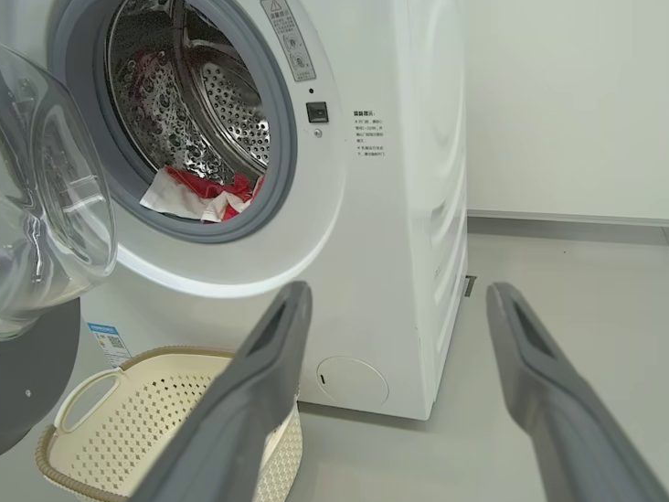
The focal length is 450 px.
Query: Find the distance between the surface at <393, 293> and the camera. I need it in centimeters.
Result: 53.8 cm
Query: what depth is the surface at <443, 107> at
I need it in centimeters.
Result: 60.4 cm
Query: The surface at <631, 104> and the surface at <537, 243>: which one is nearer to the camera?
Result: the surface at <631, 104>
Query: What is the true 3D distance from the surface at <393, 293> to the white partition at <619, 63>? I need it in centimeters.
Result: 70.5 cm
